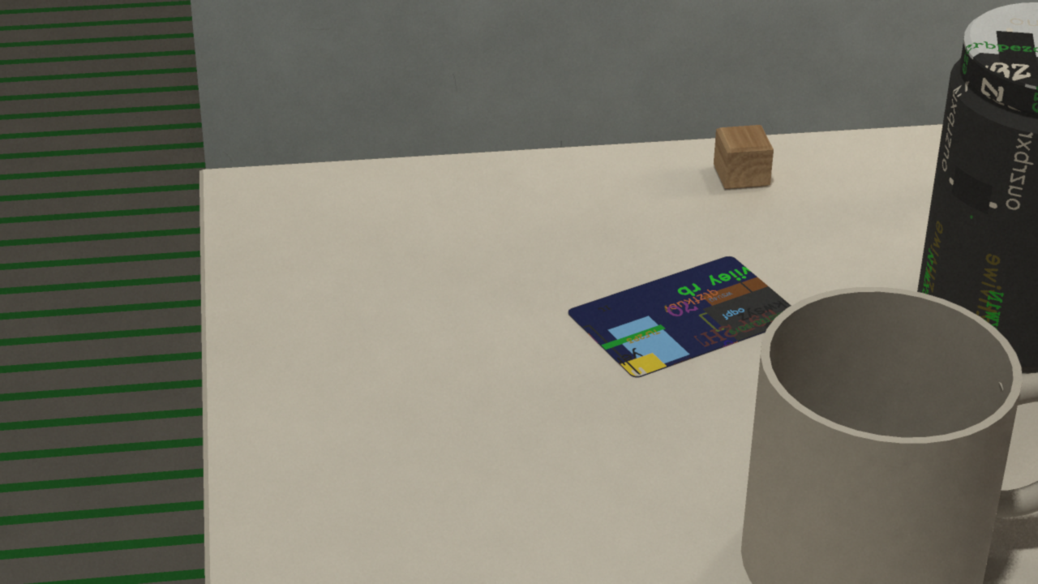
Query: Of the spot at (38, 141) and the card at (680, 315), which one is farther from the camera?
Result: The spot at (38, 141).
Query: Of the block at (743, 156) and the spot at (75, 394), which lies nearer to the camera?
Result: I'd say the block at (743, 156).
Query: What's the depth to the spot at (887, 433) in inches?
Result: Roughly 29.7 inches from the viewpoint.
